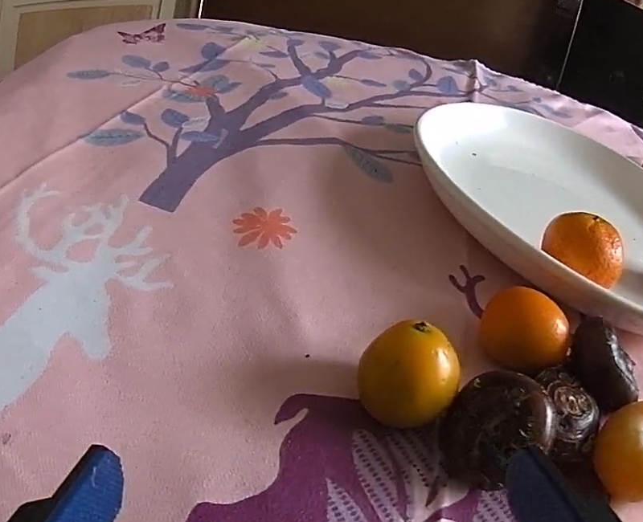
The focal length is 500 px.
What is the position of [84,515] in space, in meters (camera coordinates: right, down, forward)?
(-0.049, 0.051, 0.083)

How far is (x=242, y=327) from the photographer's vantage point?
200 millimetres

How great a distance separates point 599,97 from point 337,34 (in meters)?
0.646

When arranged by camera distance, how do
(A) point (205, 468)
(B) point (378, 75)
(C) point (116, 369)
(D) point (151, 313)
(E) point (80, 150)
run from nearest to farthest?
(A) point (205, 468) → (C) point (116, 369) → (D) point (151, 313) → (E) point (80, 150) → (B) point (378, 75)

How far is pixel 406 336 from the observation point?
0.538 feet

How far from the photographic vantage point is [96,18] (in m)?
1.026

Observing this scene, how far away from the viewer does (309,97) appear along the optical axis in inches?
15.94

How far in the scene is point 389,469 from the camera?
6.32 inches

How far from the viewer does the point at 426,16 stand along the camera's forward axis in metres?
1.051

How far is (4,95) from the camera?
33.9 centimetres

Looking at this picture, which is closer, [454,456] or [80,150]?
[454,456]

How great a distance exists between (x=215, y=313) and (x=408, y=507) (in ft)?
0.360

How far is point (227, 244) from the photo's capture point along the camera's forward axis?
9.40 inches

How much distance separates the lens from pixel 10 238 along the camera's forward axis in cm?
21.2

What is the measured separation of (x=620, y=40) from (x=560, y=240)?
1.047 metres

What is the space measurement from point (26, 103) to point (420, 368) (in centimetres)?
35.7

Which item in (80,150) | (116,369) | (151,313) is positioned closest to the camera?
(116,369)

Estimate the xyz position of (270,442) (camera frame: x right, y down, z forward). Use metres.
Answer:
(-0.018, 0.062, 0.161)

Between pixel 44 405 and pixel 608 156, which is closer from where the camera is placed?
pixel 44 405

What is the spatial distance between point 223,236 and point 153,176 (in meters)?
0.072

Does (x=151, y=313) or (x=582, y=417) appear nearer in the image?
(x=582, y=417)

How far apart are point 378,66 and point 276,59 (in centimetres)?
10.9

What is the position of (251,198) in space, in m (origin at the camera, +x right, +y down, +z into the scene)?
(-0.038, -0.035, 0.273)
